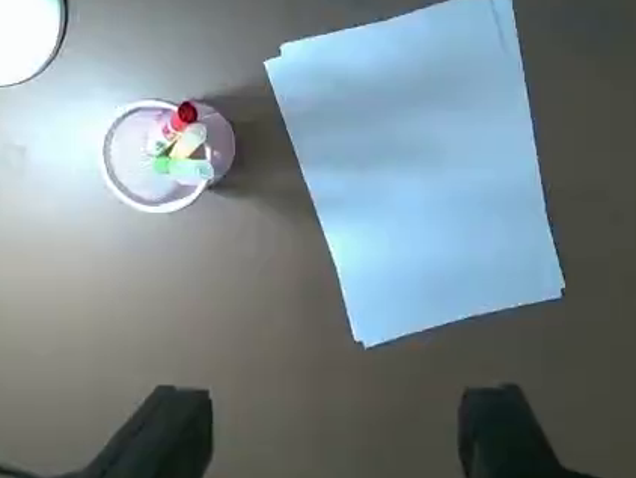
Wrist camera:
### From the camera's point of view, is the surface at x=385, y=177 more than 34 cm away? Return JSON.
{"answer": true}

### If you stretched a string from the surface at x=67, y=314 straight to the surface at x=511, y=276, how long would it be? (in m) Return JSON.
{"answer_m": 0.449}

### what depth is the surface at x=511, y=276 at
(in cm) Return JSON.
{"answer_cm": 57.0}

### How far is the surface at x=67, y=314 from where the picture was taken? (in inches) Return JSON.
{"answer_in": 24.3}

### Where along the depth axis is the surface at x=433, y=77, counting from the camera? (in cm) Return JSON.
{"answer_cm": 52.5}

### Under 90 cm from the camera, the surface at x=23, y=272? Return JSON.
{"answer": true}

